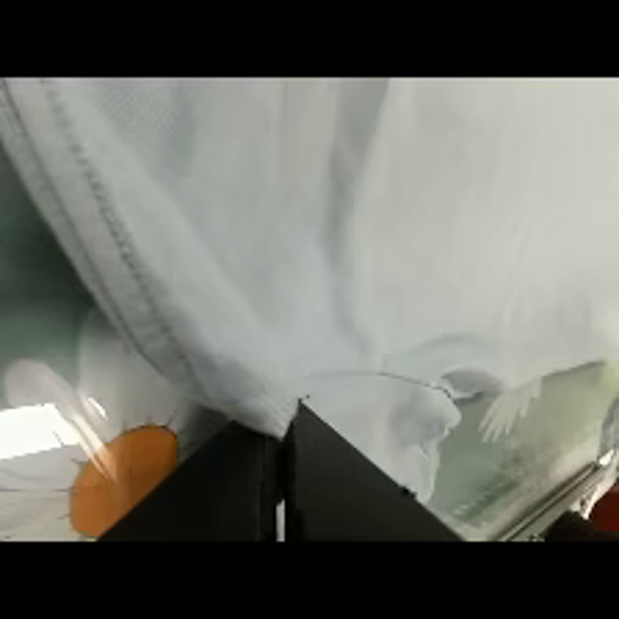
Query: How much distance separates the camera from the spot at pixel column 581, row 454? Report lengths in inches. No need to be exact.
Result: 26
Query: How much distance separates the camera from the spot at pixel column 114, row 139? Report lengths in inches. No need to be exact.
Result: 6
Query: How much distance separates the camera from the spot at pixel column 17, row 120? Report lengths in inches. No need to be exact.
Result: 5
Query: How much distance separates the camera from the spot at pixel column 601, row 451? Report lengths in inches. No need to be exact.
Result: 29
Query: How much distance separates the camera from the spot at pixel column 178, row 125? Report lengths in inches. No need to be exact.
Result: 6
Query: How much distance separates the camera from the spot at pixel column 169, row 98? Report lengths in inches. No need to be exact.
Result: 6
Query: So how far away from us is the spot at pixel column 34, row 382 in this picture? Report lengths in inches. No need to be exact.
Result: 6
